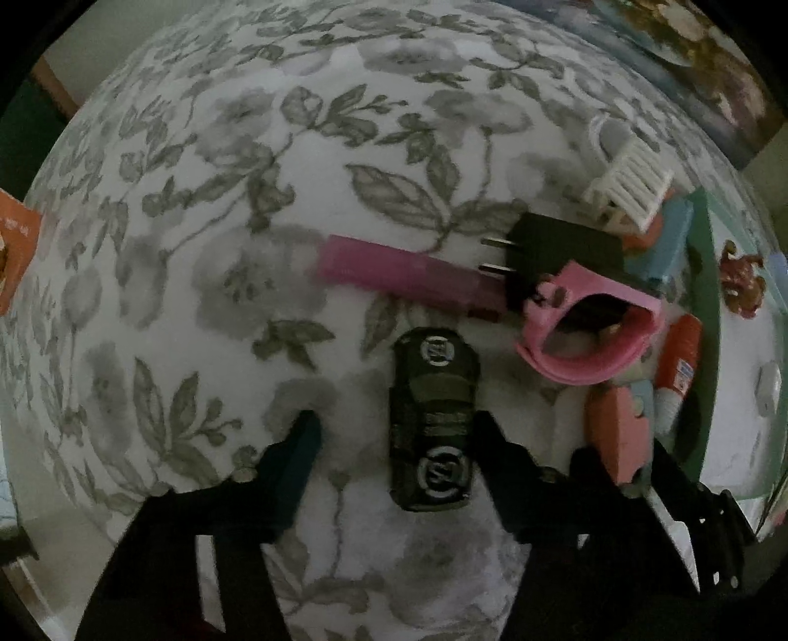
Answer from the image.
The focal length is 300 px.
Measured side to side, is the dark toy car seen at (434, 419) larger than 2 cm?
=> Yes
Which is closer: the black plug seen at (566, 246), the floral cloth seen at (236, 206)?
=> black plug
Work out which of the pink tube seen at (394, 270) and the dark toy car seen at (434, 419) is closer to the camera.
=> dark toy car
